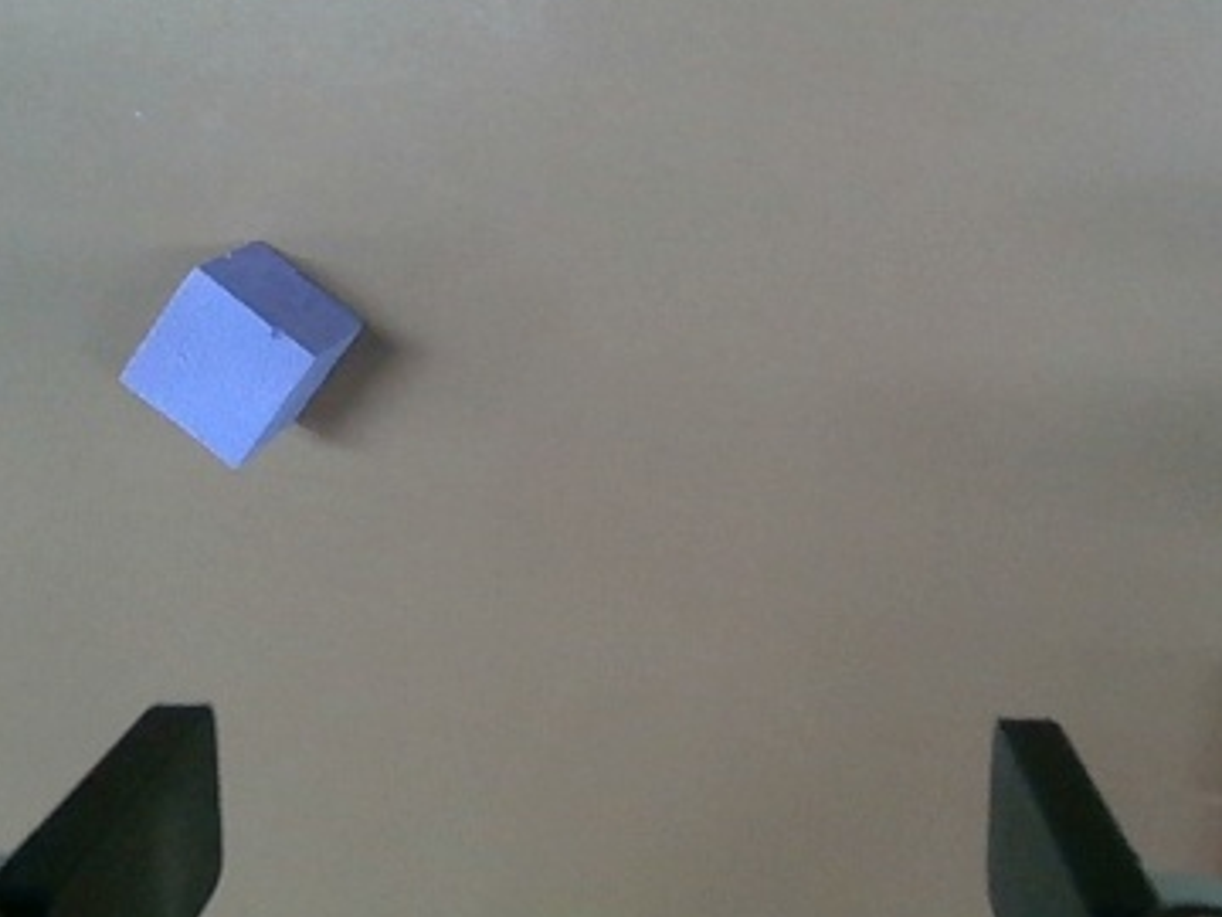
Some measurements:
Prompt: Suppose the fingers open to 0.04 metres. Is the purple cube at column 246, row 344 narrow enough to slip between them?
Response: No

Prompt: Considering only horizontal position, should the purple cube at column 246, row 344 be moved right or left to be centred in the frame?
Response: right

